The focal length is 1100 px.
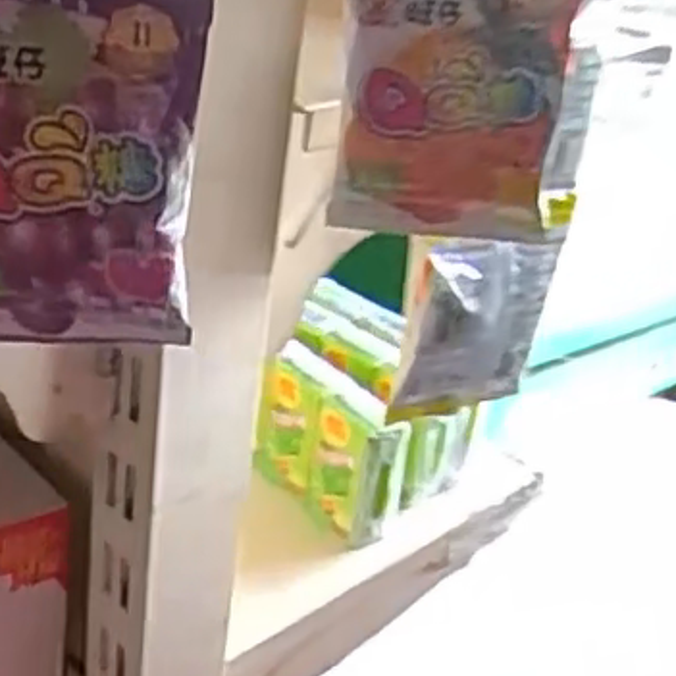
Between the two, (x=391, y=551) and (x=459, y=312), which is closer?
(x=459, y=312)

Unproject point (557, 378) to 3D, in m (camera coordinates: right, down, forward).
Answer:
(0.356, 0.066, 1.794)

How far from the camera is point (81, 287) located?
0.341m

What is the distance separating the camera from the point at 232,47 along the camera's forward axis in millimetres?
393

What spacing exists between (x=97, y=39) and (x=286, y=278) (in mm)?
210

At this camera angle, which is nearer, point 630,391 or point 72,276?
point 72,276

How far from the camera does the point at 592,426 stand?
190.1 centimetres

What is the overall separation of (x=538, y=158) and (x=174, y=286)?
16.5cm

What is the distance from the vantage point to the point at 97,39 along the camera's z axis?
1.036 ft

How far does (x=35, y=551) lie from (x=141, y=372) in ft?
0.424

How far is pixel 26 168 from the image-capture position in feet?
1.054

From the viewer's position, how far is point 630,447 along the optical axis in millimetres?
1992

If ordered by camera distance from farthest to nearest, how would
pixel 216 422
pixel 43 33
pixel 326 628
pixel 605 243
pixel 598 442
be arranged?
pixel 598 442 > pixel 605 243 > pixel 326 628 > pixel 216 422 > pixel 43 33

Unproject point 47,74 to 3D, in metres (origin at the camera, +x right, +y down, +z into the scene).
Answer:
(-0.084, -0.076, 0.318)

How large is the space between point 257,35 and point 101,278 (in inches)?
4.77

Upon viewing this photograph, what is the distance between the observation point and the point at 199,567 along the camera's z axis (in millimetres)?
493

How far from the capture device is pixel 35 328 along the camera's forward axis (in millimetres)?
357

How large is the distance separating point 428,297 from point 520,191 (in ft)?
0.356

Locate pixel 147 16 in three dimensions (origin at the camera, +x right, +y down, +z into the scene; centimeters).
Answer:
(-5.4, -9.1, 31.4)

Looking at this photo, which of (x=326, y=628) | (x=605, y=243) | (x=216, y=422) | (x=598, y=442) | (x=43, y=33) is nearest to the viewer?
(x=43, y=33)

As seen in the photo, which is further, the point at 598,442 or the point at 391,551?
the point at 598,442

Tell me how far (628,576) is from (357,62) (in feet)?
5.089

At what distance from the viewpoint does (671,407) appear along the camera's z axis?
2.097 meters
